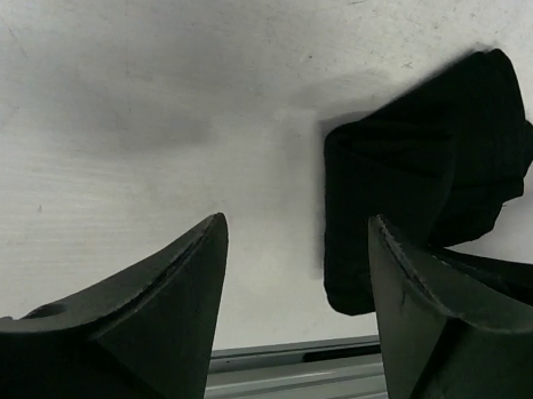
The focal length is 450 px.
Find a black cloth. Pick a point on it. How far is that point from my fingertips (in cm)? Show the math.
Where the fingertips would meet: pixel (299, 222), depth ≈ 14.9 cm
Black cloth: pixel (435, 162), depth ≈ 22.1 cm
Ahead = object depth − fingertip depth = 22.1 − 14.9 = 7.2 cm
Right of the fingertips ≈ 6.4 cm
Down from the fingertips ≈ -2.1 cm
Total distance = √(ahead² + right² + down²) = √(7.2² + 6.4² + (-2.1)²) = 9.9 cm
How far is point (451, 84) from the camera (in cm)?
20.4
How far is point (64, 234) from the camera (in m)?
0.18
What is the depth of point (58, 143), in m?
0.16
